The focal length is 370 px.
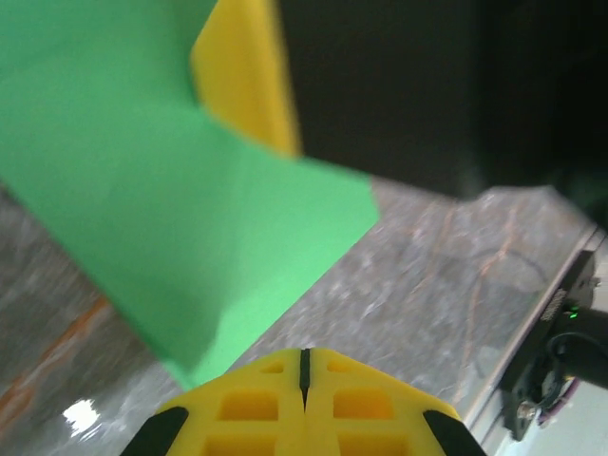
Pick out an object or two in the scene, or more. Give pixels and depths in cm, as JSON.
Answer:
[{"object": "paper", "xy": [172, 210], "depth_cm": 9.7}]

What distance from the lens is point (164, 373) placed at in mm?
102

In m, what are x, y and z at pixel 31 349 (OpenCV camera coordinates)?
(-0.059, 0.026, 0.081)

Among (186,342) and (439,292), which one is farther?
(439,292)

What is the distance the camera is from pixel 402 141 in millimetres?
65

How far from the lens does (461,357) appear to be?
225mm

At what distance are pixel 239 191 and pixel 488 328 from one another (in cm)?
21.2

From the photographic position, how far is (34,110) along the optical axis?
0.247 feet

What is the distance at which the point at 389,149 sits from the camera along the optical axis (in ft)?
0.217

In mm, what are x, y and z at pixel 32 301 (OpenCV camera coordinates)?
(-58, 16, 80)

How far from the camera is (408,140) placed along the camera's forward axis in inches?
2.53

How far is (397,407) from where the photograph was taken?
0.210 ft

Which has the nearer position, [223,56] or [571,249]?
[223,56]

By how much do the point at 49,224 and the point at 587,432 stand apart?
58.0 cm

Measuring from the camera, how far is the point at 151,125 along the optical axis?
0.091m

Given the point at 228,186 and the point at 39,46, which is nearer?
the point at 39,46

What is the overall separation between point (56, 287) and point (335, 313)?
0.309 ft

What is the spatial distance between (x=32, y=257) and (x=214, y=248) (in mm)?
43
